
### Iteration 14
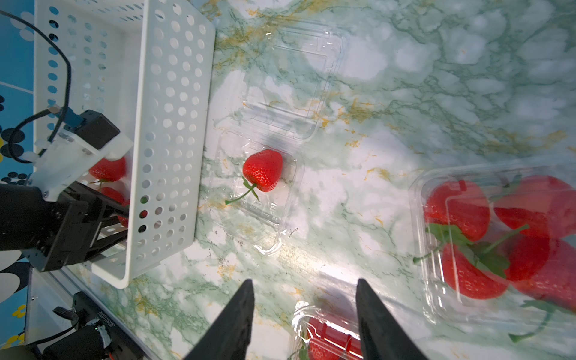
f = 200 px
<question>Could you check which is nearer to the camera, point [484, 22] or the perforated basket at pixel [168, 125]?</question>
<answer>Point [484, 22]</answer>
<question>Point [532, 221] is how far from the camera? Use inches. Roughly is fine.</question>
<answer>5 in</answer>
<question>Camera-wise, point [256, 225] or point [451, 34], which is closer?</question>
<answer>Point [451, 34]</answer>

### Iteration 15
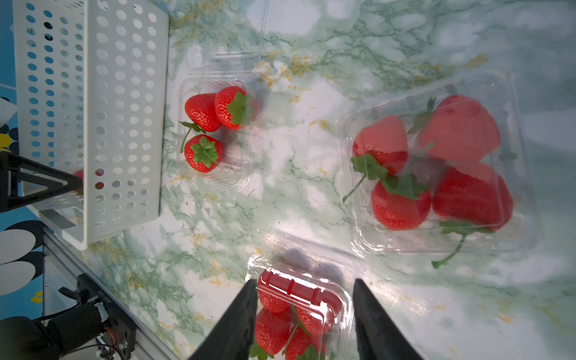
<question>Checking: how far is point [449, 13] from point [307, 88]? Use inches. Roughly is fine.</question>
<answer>5 in</answer>
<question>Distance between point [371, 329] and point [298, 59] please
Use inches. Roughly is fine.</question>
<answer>8 in</answer>
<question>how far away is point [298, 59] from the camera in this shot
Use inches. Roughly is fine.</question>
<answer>8 in</answer>

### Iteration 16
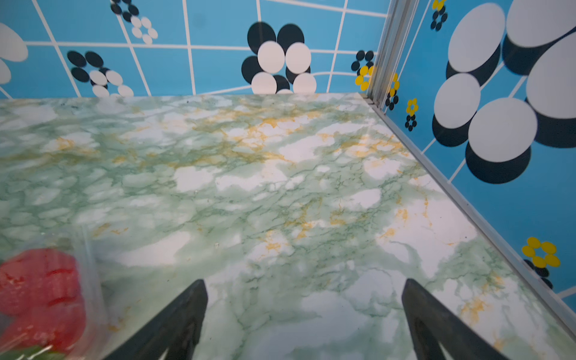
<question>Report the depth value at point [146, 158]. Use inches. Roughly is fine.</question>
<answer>10 in</answer>
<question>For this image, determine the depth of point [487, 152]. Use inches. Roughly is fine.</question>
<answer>11 in</answer>
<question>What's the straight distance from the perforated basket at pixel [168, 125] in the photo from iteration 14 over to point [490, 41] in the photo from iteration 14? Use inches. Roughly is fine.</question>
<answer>12 in</answer>
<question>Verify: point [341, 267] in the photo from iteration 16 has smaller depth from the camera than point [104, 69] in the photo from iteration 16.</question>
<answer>Yes</answer>
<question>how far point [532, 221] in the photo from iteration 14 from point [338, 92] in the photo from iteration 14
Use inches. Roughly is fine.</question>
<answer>7 in</answer>
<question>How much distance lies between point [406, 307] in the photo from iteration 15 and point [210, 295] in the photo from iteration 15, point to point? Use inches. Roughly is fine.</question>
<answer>9 in</answer>
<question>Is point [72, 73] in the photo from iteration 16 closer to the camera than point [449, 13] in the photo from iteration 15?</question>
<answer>No</answer>
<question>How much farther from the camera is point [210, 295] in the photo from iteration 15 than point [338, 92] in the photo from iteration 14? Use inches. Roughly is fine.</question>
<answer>3 in</answer>
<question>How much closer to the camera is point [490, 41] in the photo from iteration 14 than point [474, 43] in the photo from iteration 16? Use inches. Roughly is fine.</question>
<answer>5 in</answer>
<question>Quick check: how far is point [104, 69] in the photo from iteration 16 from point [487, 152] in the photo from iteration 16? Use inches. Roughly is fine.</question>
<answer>26 in</answer>
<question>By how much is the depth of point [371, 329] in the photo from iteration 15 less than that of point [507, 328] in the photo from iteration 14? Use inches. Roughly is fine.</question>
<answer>4 in</answer>
